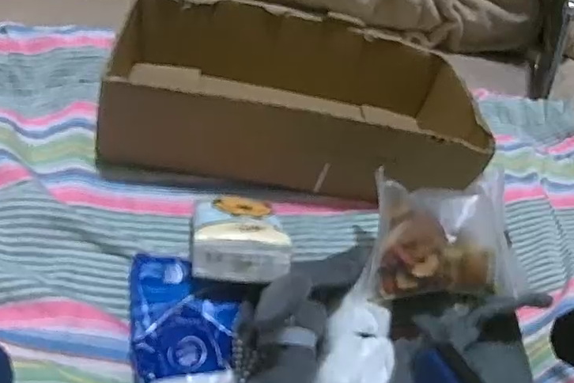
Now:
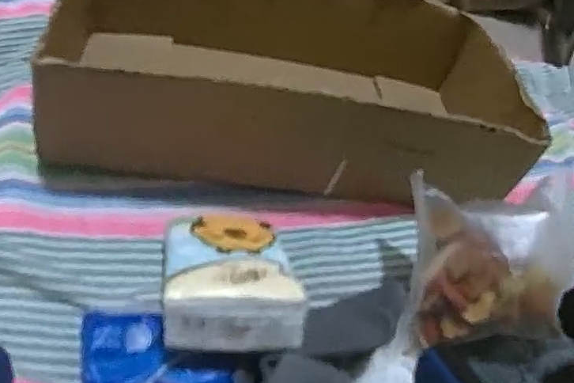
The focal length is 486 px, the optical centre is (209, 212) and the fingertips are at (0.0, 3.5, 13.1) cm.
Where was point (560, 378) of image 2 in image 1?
[500, 331]
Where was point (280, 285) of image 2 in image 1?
[274, 235]
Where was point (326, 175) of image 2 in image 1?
[315, 175]
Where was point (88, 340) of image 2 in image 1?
[137, 272]
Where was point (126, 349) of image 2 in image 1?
[164, 280]
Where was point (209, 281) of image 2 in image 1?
[225, 229]
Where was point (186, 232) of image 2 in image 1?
[209, 205]
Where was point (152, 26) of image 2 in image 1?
[184, 60]
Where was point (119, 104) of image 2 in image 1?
[164, 114]
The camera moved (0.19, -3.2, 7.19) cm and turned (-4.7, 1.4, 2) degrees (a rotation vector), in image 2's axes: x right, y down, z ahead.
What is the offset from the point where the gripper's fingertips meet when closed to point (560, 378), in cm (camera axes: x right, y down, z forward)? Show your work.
In image 1: (500, 331)
Lens distortion: too large to triangulate
Depth by eye ≈ 16.8 cm
Right of the camera ≈ 15.9 cm
Down from the camera ≈ 7.5 cm
From the fingertips = (right, down, depth) − fingertips = (15.9, 7.5, 16.8) − (0.0, 3.5, 13.1) = (15.9, 4.0, 3.7) cm
Between the fingers? no
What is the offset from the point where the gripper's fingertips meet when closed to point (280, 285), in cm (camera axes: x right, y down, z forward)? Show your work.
In image 1: (274, 235)
Lens distortion: small
Without the rotation = (274, 235) rotated by (4.7, -1.4, -2) degrees = (262, 193)
Shift in y = 193 − 285 = -92 px
Pixels from centre = 193 − 212 = -19 px
Depth = (focal length × move down − pixels from centre × move ahead) / shift = (486 × (-3.2) − (-19) × 7.19) / (-92) = (-1555.2 − (-136.61)) / (-92) = -1418.59 / (-92) = 15.4 cm
Right of the camera = (x − centre x) × depth / focal length = (280 − 209) × 15.4 / 486 = 2.2 cm
Down from the camera = (y − centre y) × depth / focal length = (285 − 212) × 15.4 / 486 = 2.3 cm
From the fingertips = (right, down, depth) − fingertips = (2.2, 2.3, 15.4) − (0.0, 3.5, 13.1) = (2.2, -1.2, 2.3) cm
Between the fingers? no
